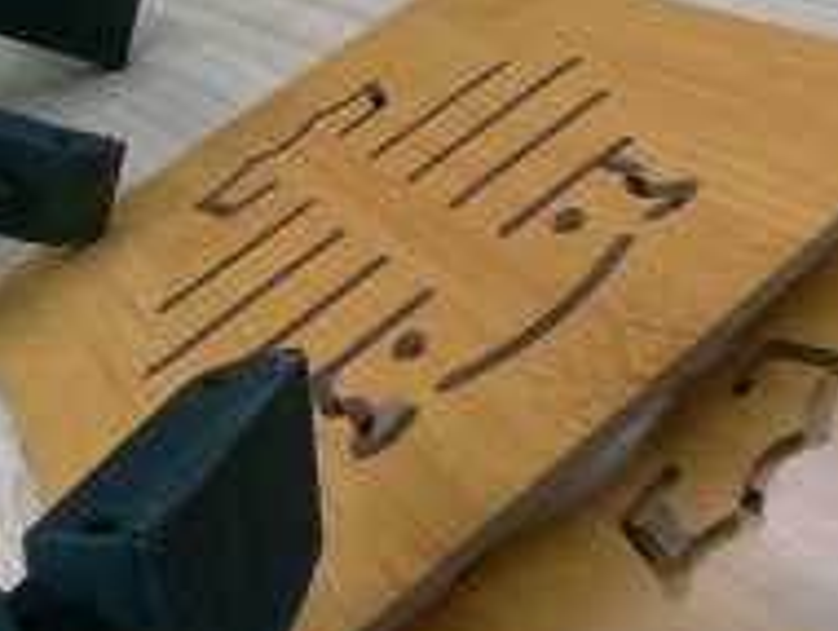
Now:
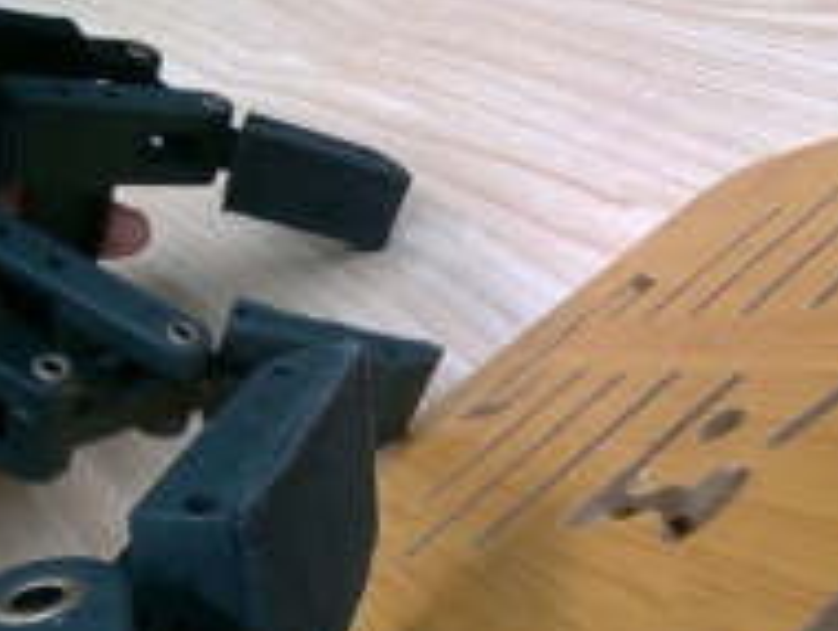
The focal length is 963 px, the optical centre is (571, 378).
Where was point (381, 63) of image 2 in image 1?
out of view
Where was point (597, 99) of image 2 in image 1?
out of view
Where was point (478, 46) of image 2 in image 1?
out of view
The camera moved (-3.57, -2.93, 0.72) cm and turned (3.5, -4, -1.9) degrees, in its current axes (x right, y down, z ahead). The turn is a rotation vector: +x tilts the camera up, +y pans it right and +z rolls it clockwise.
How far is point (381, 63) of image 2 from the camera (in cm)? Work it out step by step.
Same point in image 1: out of view, so can't triangulate
Depth by eye ≈ 29.8 cm
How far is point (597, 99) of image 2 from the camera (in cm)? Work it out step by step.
Same point in image 1: out of view, so can't triangulate
Depth by eye ≈ 26.2 cm
